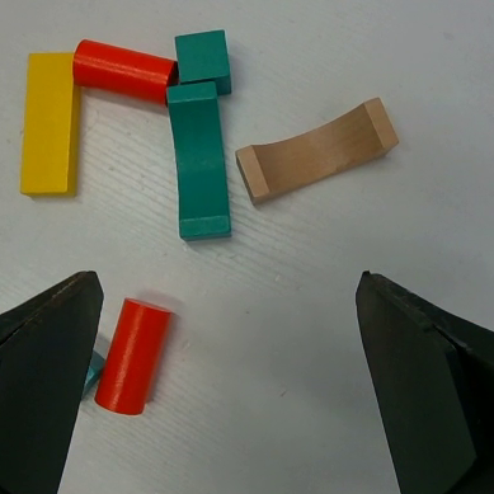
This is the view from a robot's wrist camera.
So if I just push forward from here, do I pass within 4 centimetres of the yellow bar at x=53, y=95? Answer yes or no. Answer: no
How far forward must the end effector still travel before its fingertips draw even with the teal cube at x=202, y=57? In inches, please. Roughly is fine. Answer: ~5 inches
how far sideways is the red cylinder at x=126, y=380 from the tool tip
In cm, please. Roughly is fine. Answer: 5 centimetres left
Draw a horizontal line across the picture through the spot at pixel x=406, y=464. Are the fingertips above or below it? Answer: above
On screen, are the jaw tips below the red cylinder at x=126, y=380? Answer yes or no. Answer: no
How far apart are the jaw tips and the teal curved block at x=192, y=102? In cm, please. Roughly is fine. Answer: ~12 centimetres
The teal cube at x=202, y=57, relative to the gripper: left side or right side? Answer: left
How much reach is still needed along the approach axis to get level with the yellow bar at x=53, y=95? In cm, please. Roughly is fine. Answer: ~13 centimetres
